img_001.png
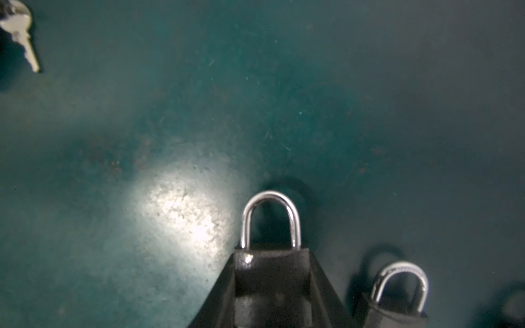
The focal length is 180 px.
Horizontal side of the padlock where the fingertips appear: left
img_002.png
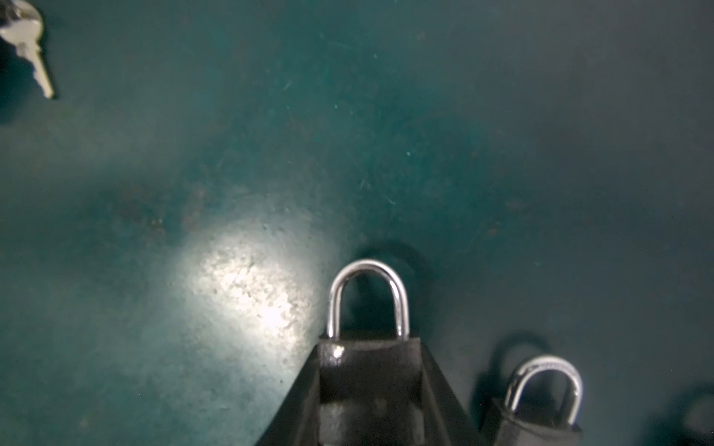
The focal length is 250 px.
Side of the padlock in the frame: right.
